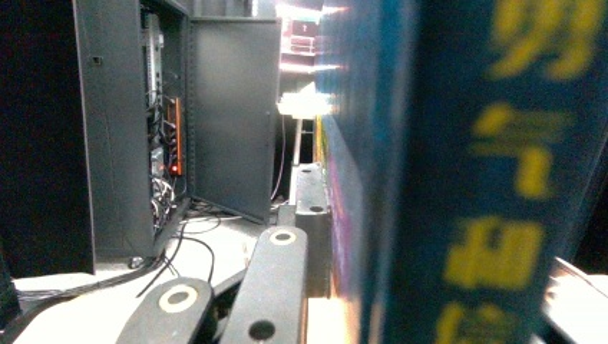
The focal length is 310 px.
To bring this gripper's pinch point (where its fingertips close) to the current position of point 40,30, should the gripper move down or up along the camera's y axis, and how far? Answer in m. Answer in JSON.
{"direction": "up", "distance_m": 0.412}

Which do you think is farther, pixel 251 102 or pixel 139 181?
pixel 251 102

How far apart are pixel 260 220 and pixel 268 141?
1.438 ft

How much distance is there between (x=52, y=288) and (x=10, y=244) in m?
0.23

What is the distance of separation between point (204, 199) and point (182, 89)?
25.24 inches

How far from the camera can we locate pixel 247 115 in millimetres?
1528

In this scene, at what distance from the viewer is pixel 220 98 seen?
160.8 cm

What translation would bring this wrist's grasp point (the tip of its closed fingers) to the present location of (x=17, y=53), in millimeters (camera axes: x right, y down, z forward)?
(-830, -348, 771)

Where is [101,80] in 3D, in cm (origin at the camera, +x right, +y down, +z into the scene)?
(-73.3, -33.1, 111.0)

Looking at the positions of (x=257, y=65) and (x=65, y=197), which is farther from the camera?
(x=257, y=65)

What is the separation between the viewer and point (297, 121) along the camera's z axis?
5.446 ft

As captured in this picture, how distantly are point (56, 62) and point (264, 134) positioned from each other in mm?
807

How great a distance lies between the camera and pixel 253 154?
1563mm

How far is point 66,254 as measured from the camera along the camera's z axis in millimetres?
1124

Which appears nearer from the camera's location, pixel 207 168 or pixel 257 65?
pixel 257 65

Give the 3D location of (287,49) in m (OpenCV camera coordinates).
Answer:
(-0.089, -0.627, 1.575)

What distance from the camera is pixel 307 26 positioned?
156.3cm

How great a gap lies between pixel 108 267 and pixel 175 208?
0.45 metres

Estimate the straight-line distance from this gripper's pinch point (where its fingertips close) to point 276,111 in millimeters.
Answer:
1356

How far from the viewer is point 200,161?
5.916 ft

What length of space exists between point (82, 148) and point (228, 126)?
70.5cm

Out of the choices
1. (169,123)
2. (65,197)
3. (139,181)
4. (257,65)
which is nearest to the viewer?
(65,197)

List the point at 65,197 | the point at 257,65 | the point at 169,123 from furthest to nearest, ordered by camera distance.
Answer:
the point at 169,123 > the point at 257,65 > the point at 65,197

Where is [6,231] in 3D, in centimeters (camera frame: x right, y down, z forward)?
(-99.9, 19.6, 103.5)

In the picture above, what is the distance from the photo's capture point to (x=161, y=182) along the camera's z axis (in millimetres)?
1583

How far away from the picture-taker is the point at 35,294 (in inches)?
44.16
